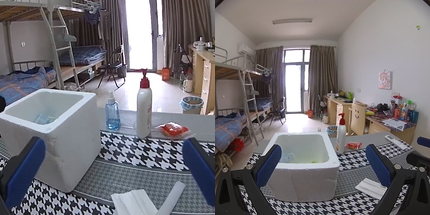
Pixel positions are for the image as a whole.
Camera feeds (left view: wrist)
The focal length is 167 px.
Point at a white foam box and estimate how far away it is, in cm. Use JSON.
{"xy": [56, 136], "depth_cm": 24.9}
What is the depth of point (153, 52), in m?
3.92
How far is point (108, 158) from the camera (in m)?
0.40
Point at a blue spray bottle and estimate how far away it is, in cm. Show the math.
Pixel: (112, 113)
Edge pixels: (111, 90), (113, 130)
Span in pixels = sqrt((113 - 111)^2 + (130 - 90)^2) = 40 px
Actual span ≈ 12.9 cm
Depth = focal length * actual span / span in pixels = 167 * 12.9 / 40 = 53.9 cm
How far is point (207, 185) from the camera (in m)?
0.07
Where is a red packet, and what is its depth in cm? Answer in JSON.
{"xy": [173, 130], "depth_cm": 45.0}
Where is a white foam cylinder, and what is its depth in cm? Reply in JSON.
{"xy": [169, 203], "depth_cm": 24.6}
